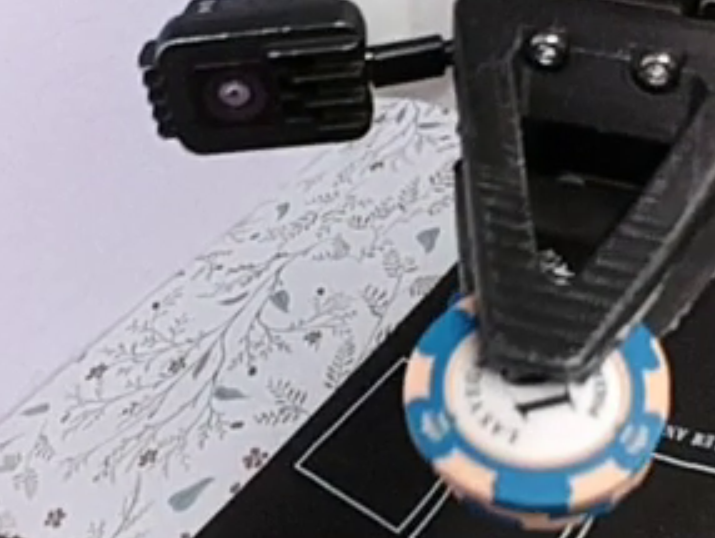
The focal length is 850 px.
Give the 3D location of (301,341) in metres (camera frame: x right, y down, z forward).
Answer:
(-0.038, 0.050, 0.581)

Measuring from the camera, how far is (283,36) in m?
0.18

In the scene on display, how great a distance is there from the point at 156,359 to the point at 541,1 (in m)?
0.52

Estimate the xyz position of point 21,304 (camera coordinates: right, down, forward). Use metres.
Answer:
(-0.257, 0.031, 0.622)

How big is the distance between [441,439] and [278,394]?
0.44m

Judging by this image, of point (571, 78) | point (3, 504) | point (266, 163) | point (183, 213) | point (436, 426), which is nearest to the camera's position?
point (436, 426)

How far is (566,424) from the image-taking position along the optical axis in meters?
0.12

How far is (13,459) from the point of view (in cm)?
58.0

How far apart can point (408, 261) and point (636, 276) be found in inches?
19.20

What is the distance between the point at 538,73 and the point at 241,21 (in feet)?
0.23

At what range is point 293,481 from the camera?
1.483 ft

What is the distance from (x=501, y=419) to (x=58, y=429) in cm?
53.7

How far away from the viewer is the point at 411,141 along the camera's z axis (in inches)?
29.98

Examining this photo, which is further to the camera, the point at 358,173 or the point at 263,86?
the point at 358,173

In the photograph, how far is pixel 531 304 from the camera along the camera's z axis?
125 millimetres

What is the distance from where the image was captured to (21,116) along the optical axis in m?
0.59

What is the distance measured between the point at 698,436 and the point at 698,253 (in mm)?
278

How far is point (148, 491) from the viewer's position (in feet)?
1.67

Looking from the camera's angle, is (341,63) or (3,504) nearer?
(341,63)

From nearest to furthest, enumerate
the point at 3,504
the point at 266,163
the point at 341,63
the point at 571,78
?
the point at 571,78
the point at 341,63
the point at 3,504
the point at 266,163

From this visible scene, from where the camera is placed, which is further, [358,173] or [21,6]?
[358,173]

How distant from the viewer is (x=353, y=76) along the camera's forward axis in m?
0.19

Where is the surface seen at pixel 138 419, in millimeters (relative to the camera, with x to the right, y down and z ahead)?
(-150, 105, 572)
